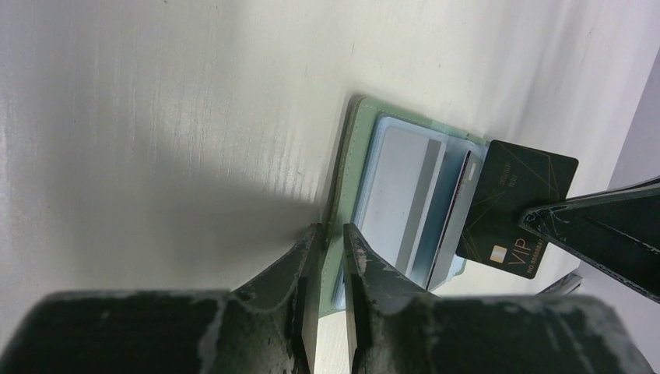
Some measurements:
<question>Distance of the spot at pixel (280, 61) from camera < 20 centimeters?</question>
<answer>Yes</answer>
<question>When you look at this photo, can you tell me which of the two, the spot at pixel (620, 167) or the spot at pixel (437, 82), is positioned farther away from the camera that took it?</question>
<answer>The spot at pixel (620, 167)</answer>
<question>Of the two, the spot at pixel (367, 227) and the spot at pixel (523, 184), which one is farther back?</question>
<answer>The spot at pixel (523, 184)</answer>
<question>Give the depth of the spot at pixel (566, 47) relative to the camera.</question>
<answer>Approx. 28.3 centimeters</answer>
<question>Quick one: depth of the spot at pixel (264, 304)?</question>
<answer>Approx. 6.8 centimeters</answer>
